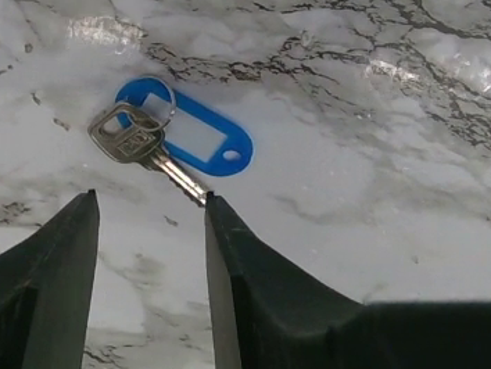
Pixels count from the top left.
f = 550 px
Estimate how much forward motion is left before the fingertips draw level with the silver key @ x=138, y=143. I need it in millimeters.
35
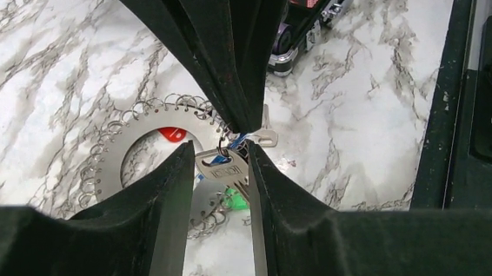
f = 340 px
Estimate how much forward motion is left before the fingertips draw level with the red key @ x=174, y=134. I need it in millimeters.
131
